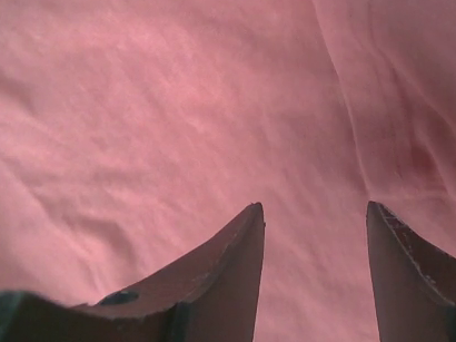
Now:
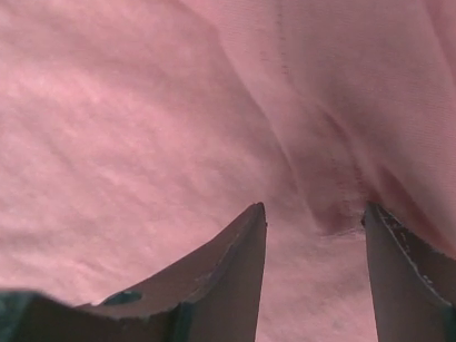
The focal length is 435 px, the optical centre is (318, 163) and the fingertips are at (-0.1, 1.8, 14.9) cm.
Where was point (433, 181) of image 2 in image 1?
out of view
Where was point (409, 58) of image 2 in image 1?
out of view
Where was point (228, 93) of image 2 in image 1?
[307, 54]
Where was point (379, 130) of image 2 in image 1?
[443, 93]
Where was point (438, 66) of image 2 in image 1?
out of view
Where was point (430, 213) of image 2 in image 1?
out of view
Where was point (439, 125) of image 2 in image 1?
out of view
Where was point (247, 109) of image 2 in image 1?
[323, 70]
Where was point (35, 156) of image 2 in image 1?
[133, 103]
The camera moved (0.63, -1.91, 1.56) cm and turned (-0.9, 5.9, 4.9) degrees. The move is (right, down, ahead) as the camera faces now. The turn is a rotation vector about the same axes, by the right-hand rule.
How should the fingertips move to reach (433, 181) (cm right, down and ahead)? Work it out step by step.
Match in image 1: out of view, so can't triangulate
Depth by eye ≈ 13.6 cm
Right of the camera = (x − centre x) × depth / focal length = (433 − 318) × 13.6 / 435 = 3.6 cm
Down from the camera = (y − centre y) × depth / focal length = (181 − 163) × 13.6 / 435 = 0.6 cm
From the fingertips = (right, down, depth) − fingertips = (3.6, 0.6, 13.6) − (-0.1, 1.8, 14.9) = (3.7, -1.2, -1.3) cm
Would the fingertips close on that exact spot? maybe
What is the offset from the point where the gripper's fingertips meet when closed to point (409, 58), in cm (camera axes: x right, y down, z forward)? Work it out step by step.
Match in image 1: out of view, so can't triangulate
Depth by eye ≈ 13.1 cm
Right of the camera = (x − centre x) × depth / focal length = (409 − 318) × 13.1 / 435 = 2.7 cm
Down from the camera = (y − centre y) × depth / focal length = (58 − 163) × 13.1 / 435 = -3.2 cm
From the fingertips = (right, down, depth) − fingertips = (2.7, -3.2, 13.1) − (-0.1, 1.8, 14.9) = (2.8, -5.0, -1.8) cm
Would the fingertips close on that exact spot? no
